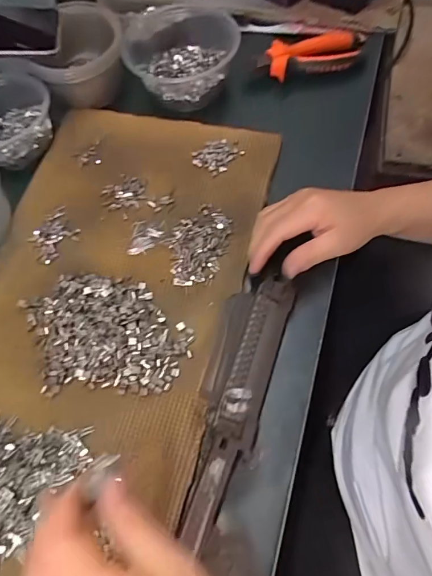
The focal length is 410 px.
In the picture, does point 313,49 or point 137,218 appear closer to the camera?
point 137,218

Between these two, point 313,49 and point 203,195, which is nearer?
point 203,195

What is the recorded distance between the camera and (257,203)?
1.420 ft

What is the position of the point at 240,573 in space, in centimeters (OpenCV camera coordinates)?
(1.8, 21.0, 30.2)

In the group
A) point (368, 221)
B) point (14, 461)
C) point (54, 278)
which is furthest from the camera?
point (54, 278)

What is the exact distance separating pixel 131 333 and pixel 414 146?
38.3 cm

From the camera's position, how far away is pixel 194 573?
8.50 inches

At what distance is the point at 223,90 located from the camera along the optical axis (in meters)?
0.494

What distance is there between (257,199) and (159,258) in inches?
4.78

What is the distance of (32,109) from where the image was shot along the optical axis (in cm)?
48.9

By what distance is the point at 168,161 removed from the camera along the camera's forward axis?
0.461 meters

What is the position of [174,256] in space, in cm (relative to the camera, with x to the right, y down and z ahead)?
(-4.2, -3.1, 41.0)

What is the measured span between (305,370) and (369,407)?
0.099 meters

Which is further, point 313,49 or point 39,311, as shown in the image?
point 313,49

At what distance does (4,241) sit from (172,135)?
0.222 m

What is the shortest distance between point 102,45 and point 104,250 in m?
0.281

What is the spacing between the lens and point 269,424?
0.347 meters

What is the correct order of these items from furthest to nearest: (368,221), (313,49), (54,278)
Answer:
(313,49), (54,278), (368,221)

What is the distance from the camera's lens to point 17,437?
13.71 inches

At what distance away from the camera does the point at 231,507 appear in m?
0.321

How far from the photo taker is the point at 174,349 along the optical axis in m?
0.372

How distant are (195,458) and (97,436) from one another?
0.279 feet

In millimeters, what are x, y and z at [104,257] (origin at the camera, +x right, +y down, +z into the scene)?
(-114, -31, 422)
